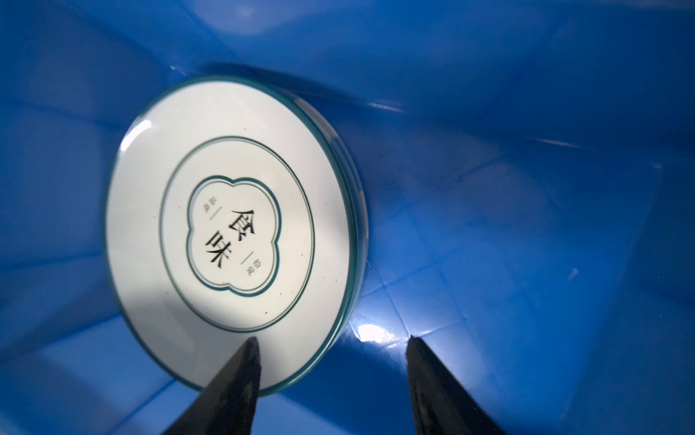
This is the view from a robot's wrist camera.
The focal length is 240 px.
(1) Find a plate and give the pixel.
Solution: (225, 233)
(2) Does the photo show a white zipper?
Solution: No
